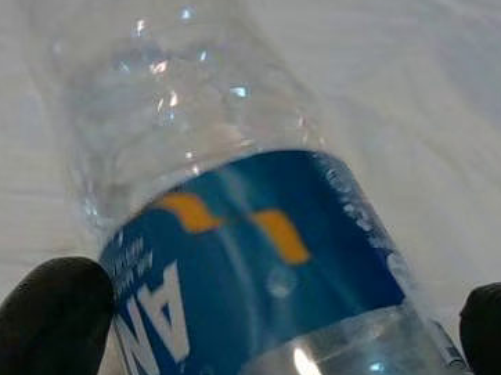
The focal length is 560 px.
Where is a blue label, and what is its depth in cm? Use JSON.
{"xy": [266, 251], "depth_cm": 8.7}
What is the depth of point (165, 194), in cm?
9.8
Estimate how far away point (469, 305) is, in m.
0.099
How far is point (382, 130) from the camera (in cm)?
17.5
